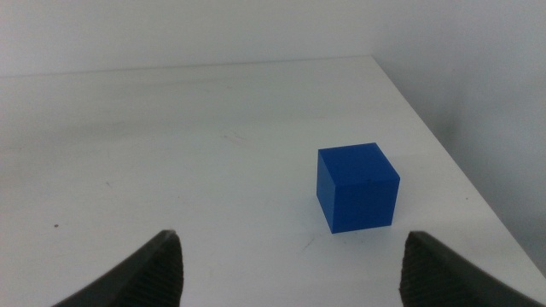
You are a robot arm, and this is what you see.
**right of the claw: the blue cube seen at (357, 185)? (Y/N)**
Y

